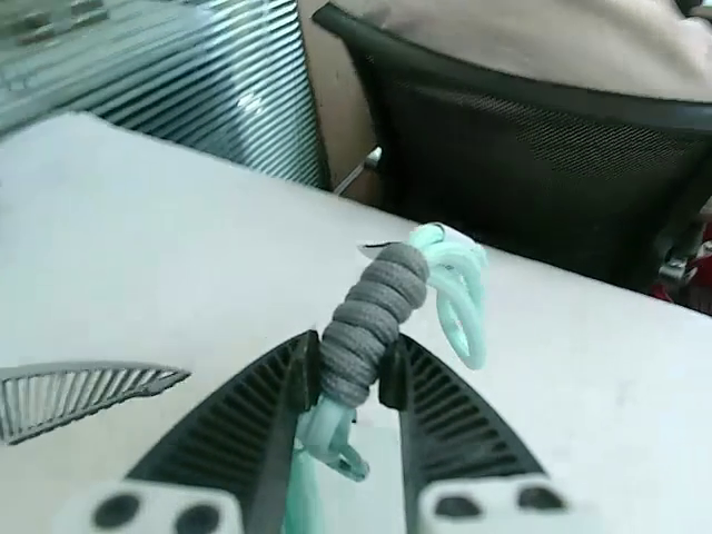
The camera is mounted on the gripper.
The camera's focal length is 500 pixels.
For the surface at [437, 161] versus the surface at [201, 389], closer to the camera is the surface at [201, 389].
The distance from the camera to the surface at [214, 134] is 115.1 centimeters.
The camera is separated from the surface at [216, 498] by 7.3 centimeters.
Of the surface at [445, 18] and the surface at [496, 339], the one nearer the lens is the surface at [496, 339].
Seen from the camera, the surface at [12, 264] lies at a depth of 53.4 centimeters.
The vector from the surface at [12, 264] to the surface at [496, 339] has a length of 50.6 centimeters.
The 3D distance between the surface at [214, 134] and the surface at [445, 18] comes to 75.7 centimeters.
